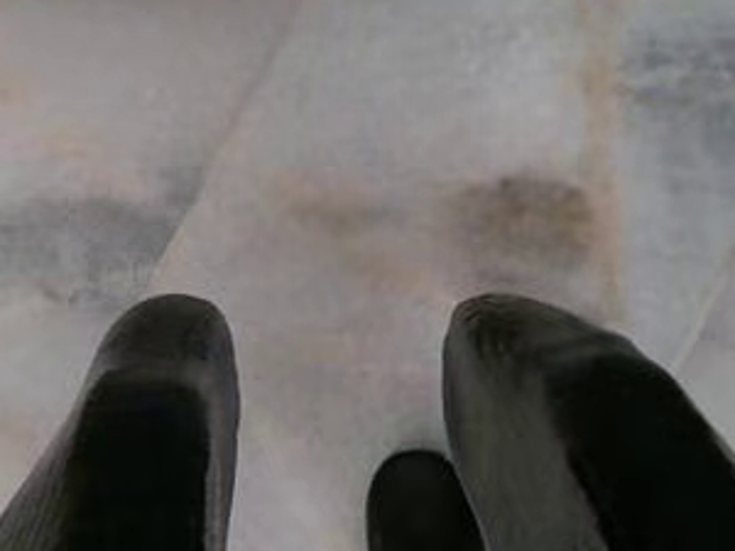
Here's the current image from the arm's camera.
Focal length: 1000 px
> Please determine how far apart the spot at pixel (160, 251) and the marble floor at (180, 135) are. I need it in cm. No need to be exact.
8 cm
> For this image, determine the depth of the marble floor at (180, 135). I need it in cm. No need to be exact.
68 cm
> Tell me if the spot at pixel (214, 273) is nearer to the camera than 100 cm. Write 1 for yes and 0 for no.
1
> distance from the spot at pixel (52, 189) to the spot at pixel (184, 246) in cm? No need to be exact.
11 cm
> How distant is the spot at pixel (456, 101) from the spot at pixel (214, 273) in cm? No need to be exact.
20 cm
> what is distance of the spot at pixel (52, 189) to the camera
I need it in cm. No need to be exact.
68 cm
